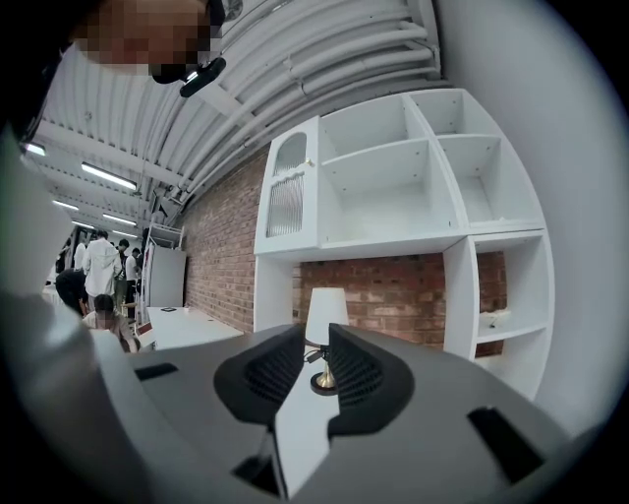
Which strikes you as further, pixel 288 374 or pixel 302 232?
pixel 302 232

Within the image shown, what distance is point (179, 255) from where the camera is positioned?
5.844 ft

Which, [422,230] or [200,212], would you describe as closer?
[422,230]

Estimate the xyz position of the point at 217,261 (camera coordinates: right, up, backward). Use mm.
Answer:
(-1048, -115, -1389)

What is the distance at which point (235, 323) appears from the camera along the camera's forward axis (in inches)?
42.81

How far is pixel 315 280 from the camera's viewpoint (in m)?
0.799

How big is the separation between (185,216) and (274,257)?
3421 mm

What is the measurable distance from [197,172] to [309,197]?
2882mm

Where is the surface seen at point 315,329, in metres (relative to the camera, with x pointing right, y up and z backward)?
(-0.005, -0.253, -0.446)

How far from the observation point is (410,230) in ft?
1.828

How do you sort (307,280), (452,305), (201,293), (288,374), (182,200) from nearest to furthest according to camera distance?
(288,374) → (452,305) → (307,280) → (201,293) → (182,200)

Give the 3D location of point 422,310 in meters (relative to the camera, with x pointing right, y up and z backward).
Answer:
(0.443, -0.255, -0.530)

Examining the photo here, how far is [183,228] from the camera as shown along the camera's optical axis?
2.297 metres

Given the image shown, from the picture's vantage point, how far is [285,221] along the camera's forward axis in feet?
1.776

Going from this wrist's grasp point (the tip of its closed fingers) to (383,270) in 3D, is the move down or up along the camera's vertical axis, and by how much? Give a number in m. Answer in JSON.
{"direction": "down", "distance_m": 0.037}

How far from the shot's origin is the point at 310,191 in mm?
500

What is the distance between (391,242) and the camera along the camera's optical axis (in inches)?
14.59

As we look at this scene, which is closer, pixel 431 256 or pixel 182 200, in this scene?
pixel 431 256

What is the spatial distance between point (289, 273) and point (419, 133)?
2.791ft

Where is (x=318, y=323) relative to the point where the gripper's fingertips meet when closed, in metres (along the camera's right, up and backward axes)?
(0.011, -0.180, -0.341)

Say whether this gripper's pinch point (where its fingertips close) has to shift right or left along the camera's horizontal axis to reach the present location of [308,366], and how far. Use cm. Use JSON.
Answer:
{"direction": "left", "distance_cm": 3.7}

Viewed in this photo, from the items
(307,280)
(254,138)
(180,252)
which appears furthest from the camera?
(180,252)

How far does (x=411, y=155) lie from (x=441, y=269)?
47.1cm

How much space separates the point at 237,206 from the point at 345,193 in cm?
117.9

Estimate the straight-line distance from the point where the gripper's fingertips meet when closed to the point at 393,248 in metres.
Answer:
0.418

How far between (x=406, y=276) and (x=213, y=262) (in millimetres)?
1744

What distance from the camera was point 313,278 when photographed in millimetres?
810
